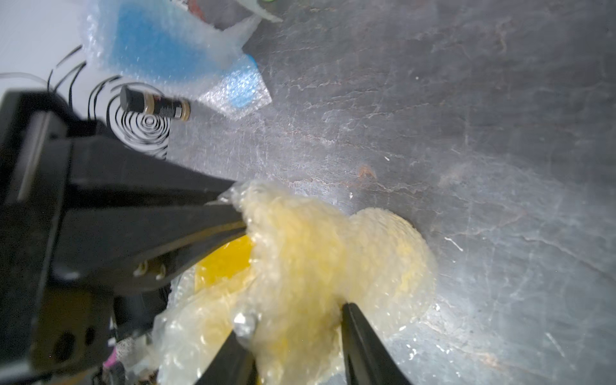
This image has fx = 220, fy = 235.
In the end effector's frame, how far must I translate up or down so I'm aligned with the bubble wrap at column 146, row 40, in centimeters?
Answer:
Move 11.7 cm up.
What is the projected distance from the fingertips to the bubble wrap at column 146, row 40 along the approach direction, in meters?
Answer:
That'd be 0.181 m.
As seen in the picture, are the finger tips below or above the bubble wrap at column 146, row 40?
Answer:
In the picture, the finger tips are below the bubble wrap at column 146, row 40.
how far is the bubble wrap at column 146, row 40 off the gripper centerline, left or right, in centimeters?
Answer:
Should be 15.1 cm left.
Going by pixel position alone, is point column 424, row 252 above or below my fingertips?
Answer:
Point column 424, row 252 appears above the fingertips in the picture.
